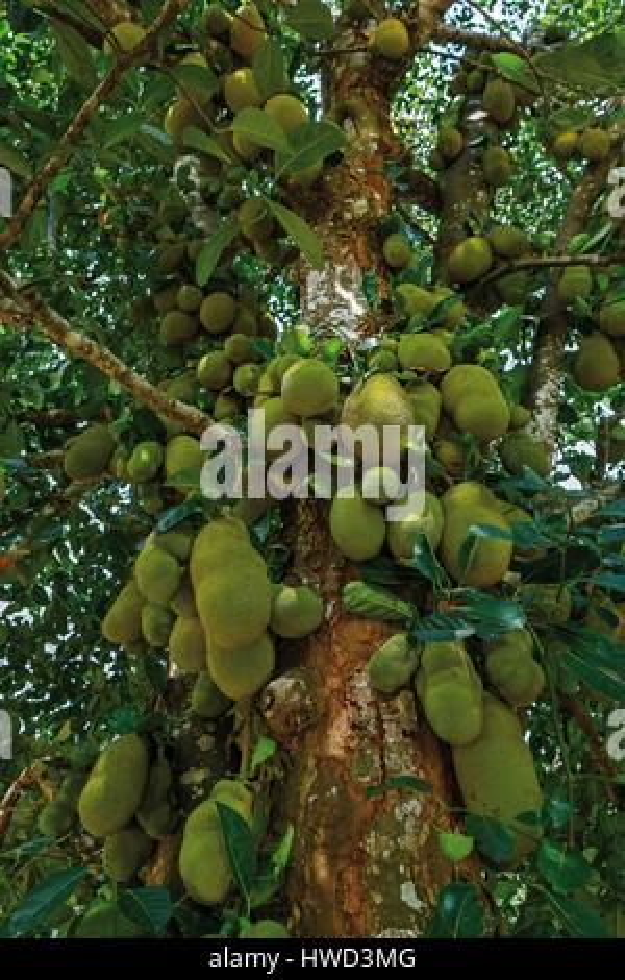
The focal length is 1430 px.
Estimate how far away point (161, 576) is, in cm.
358.6
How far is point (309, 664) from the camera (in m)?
3.426
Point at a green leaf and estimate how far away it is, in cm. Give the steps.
Pixel: (238, 847)
Opposite edges: (223, 803), (248, 901)
Size in pixels = √((248 − 223)² + (901 − 803)²) = 101 px
Physical size ≈ 20.7 cm
Depth = focal length × physical size / size in pixels = 1430 × 20.7 / 101 = 293.1 cm
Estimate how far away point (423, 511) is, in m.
3.509
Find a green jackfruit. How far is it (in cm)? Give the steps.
Pixel: (501, 774)
Opposite edges: (484, 697), (519, 858)
Size in pixels = √((519 − 484)² + (858 − 697)²) = 165 px
Physical size ≈ 36.6 cm
Depth = focal length × physical size / size in pixels = 1430 × 36.6 / 165 = 317.2 cm
